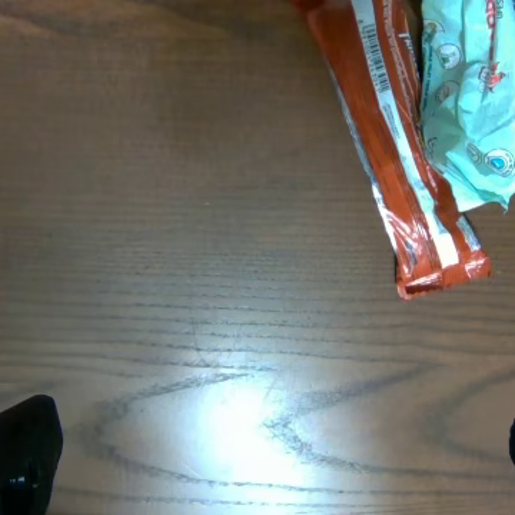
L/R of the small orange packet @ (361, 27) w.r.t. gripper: right
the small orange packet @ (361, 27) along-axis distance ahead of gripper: 168 millimeters
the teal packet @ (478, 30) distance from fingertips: 194 millimeters
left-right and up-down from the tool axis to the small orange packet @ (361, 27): right 36 millimeters, up 74 millimeters
